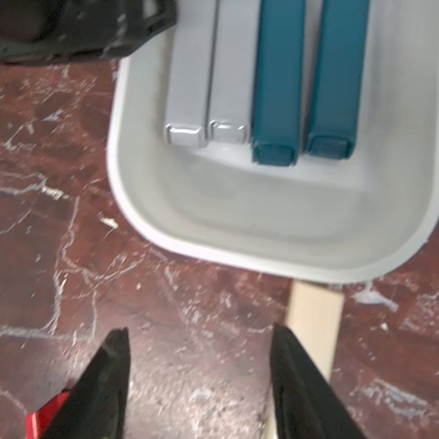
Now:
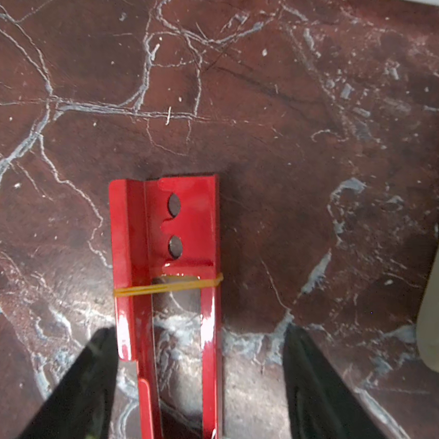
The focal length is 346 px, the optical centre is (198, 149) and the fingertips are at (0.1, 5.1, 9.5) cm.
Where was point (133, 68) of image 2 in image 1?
[47, 300]
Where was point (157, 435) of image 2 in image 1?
out of view
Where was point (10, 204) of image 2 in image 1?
out of view
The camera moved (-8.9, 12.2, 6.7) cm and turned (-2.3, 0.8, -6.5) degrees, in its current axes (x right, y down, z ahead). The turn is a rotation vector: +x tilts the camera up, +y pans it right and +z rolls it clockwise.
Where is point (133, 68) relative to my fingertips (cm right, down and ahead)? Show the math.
Match in image 1: (47, 300)
Lens distortion: small, but non-square pixels can throw off triangulation
Depth ≈ 19.1 cm
Right of the camera ≈ -3.6 cm
Down from the camera ≈ -4.1 cm
Offset = (right, down, depth) - fingertips = (-3.6, -4.1, 19.1) - (0.1, 5.1, 9.5) = (-3.7, -9.2, 9.6) cm
Between the fingers? no
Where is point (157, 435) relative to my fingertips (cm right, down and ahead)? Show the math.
Match in image 1: out of view, so can't triangulate
Depth ≈ 15.1 cm
Right of the camera ≈ -1.8 cm
Down from the camera ≈ 11.7 cm
Offset = (right, down, depth) - fingertips = (-1.8, 11.7, 15.1) - (0.1, 5.1, 9.5) = (-1.9, 6.6, 5.6) cm
Between the fingers? no
